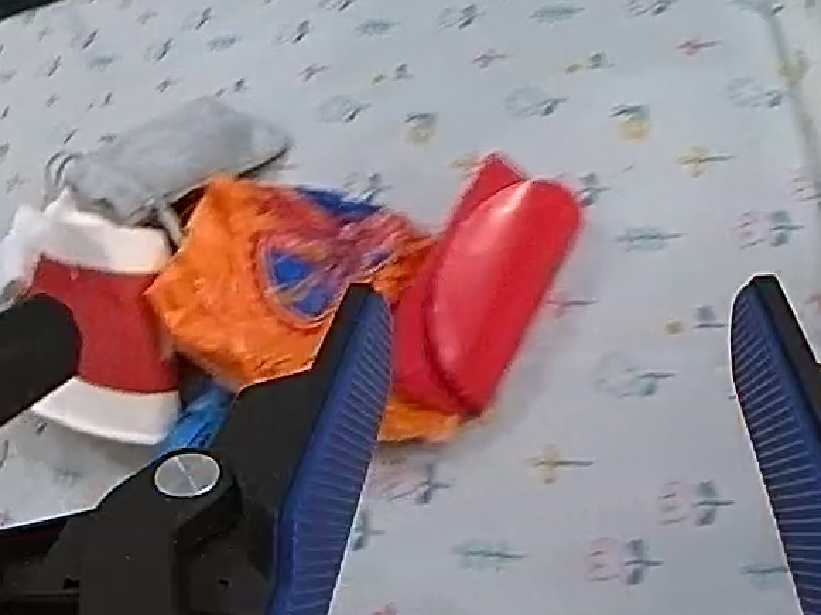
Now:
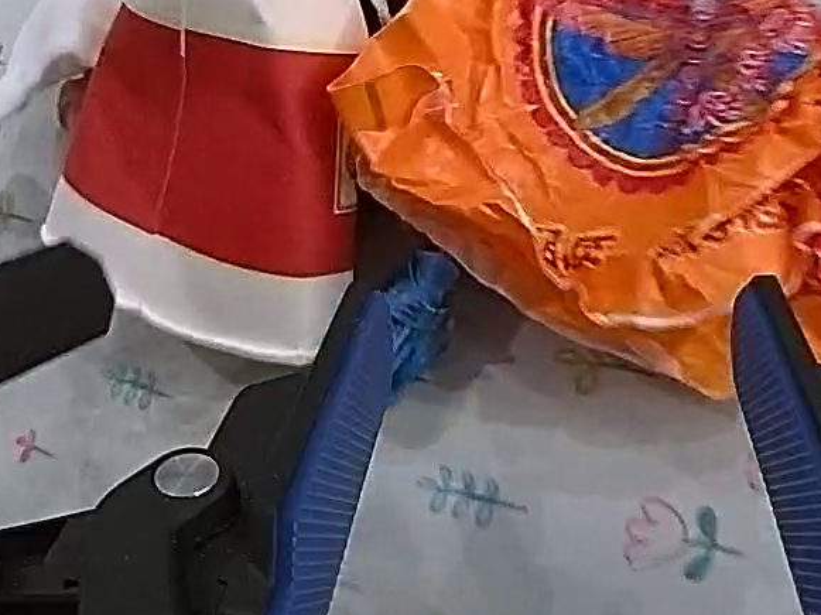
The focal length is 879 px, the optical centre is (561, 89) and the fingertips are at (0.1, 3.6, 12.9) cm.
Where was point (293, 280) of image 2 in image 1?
[146, 397]
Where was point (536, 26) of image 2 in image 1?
[259, 249]
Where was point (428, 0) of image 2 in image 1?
[197, 240]
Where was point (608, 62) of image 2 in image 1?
[296, 267]
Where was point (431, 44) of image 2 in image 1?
[198, 264]
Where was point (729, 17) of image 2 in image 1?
[358, 235]
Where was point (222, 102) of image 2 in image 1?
[97, 303]
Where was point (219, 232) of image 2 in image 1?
[103, 373]
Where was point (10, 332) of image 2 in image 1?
[7, 394]
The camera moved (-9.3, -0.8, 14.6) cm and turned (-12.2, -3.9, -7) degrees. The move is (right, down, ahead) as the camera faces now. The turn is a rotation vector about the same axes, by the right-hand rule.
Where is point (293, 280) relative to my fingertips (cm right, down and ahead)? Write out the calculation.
Match in image 1: (146, 397)
Lens distortion: too large to triangulate
Depth ≈ 17.9 cm
Right of the camera ≈ -5.7 cm
Down from the camera ≈ 4.1 cm
Offset = (right, down, depth) - fingertips = (-5.7, 4.1, 17.9) - (0.1, 3.6, 12.9) = (-5.8, 0.5, 5.0) cm
Between the fingers? no
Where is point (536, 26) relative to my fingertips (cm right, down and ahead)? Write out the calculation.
Match in image 1: (259, 249)
Lens distortion: too large to triangulate
Depth ≈ 19.3 cm
Right of the camera = (x - centre x) × depth / focal length = (536 - 561) × 19.3 / 879 = -0.5 cm
Down from the camera = (y - centre y) × depth / focal length = (26 - 89) × 19.3 / 879 = -1.4 cm
Offset = (right, down, depth) - fingertips = (-0.5, -1.4, 19.3) - (0.1, 3.6, 12.9) = (-0.6, -5.0, 6.4) cm
Between the fingers? no
